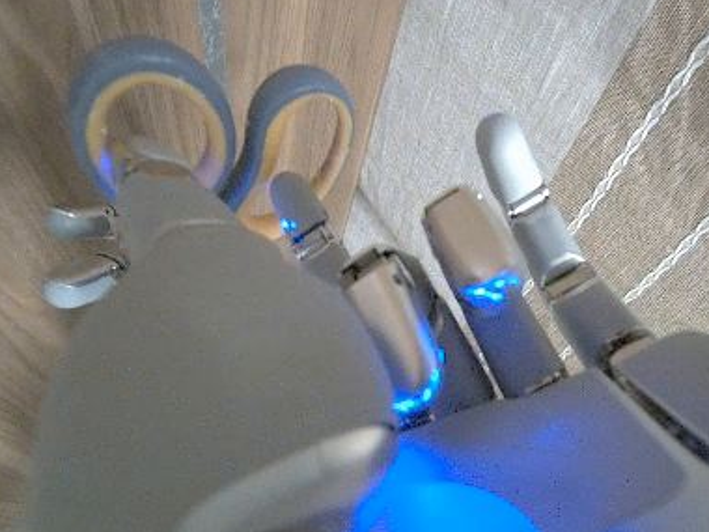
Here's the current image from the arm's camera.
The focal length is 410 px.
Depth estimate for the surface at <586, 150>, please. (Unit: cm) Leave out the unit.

42.7

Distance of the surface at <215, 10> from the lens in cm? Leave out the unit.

30.3

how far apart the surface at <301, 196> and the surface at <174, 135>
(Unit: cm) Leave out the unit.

24.2

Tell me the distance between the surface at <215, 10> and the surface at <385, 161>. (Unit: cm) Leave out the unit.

35.6

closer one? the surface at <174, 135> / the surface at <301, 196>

surface at <301, 196>

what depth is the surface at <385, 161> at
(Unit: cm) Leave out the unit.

63.0

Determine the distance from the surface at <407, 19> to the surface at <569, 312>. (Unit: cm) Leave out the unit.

47.8

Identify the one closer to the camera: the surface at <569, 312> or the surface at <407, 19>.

surface at <569, 312>

